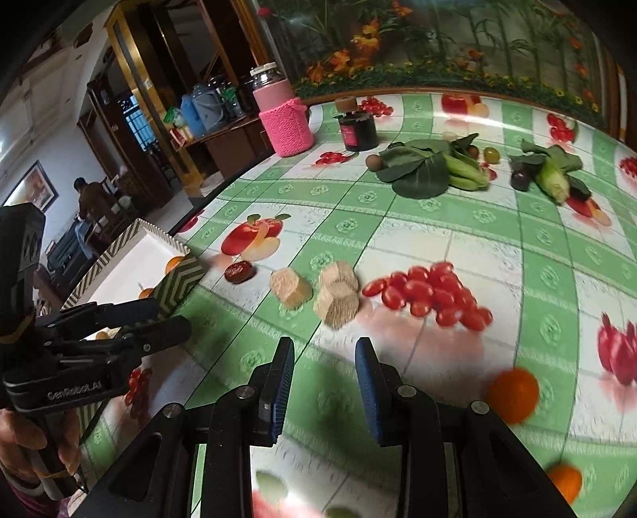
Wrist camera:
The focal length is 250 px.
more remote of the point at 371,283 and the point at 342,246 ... point at 342,246
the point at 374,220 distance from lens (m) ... 0.23
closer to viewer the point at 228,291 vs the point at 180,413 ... point at 180,413
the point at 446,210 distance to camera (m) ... 0.21
